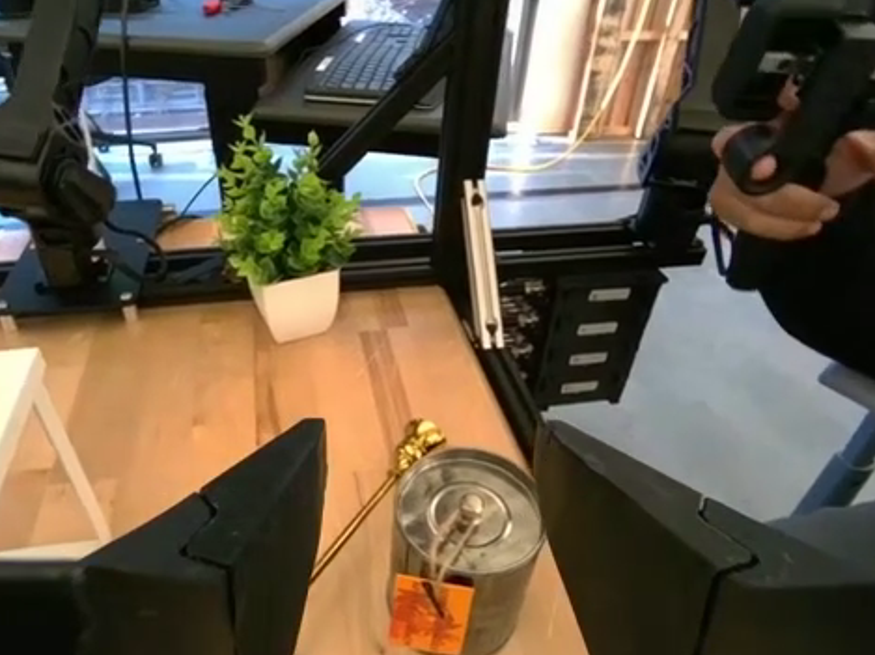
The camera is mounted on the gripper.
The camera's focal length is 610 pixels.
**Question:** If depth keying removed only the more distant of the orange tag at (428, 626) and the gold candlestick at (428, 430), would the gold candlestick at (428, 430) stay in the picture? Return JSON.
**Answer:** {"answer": "no"}

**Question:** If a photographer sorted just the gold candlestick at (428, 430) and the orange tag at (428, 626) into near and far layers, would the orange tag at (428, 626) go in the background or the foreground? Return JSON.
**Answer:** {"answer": "the foreground"}

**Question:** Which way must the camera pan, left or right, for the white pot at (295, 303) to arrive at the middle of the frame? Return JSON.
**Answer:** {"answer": "left"}

